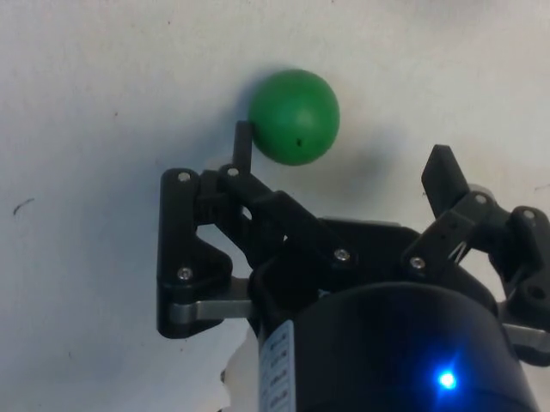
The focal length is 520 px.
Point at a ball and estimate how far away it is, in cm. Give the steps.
Location: (295, 116)
Endpoints: (282, 70), (306, 163)
Size in pixels = sqrt((306 - 282)^2 + (163 - 70)^2) = 96 px
Real size: about 4.3 cm
Depth = focal length * real size / size in pixels = 520 * 4.3 / 96 = 23.3 cm
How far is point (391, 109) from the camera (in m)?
0.269
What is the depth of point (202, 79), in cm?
25.0
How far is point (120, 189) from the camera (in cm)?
28.3
